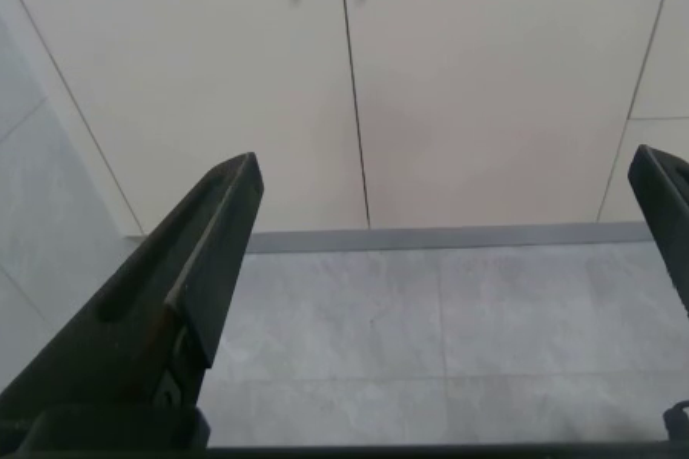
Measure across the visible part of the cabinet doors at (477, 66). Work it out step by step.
True size ≈ 40.2 cm
Opposite edges: (353, 66), (640, 66)
Apparent size = 640 - 353 = 287 px
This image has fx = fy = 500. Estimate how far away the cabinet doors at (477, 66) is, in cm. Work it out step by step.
Depth = focal length * true size / apparent size = 500 * 40.2 / 287 = 70.0 cm
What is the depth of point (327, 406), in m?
0.771
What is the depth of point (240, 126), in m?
0.744
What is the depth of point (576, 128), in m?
0.767
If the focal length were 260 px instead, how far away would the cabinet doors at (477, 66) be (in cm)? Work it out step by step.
Depth = focal length * true size / apparent size = 260 * 40.2 / 287 = 36.4 cm
